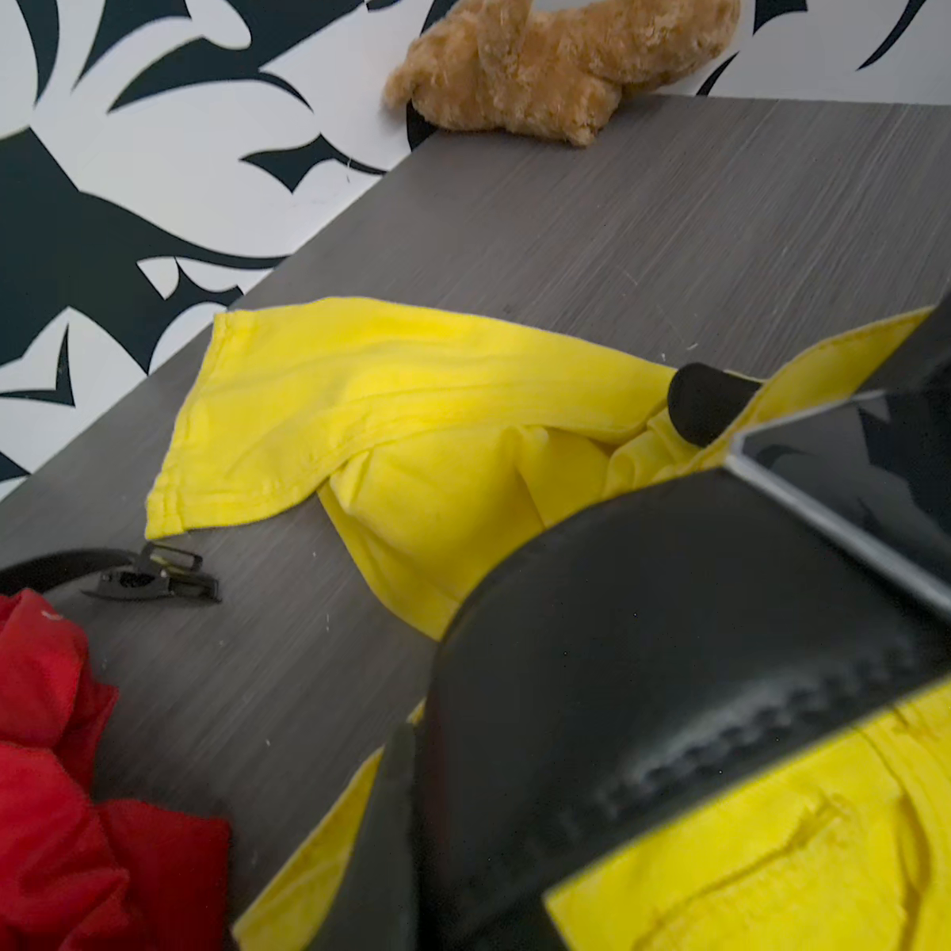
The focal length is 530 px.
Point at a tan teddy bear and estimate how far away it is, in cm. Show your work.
Pixel: (504, 67)
Edges: (392, 73), (689, 73)
Size in the image = 689 - 392 = 297 px
Actual size ≈ 28.1 cm
Distance from the camera = focal length * actual size / size in the image = 530 * 28.1 / 297 = 50.1 cm
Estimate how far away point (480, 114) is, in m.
0.54
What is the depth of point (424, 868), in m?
0.06
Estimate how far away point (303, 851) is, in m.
0.15
